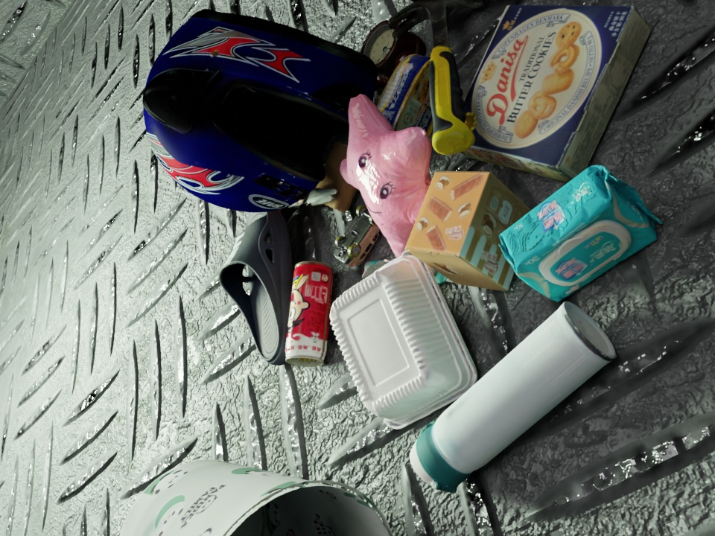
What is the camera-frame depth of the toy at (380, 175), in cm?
80.0
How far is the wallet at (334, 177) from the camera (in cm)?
97.7
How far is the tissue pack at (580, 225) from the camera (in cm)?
63.3
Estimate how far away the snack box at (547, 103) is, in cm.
75.6
